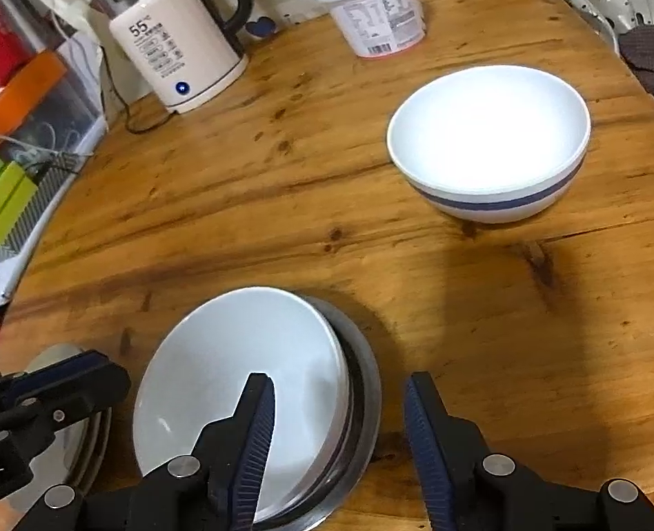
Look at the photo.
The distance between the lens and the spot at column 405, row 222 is 268 millimeters.
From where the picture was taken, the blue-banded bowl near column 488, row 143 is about 240 millimeters away.
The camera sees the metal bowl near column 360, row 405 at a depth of 162 millimeters.
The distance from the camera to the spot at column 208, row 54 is 510 millimeters.
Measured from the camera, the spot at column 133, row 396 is 280 millimeters away.
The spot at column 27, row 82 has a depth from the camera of 618 millimeters.
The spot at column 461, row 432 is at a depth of 87 millimeters.
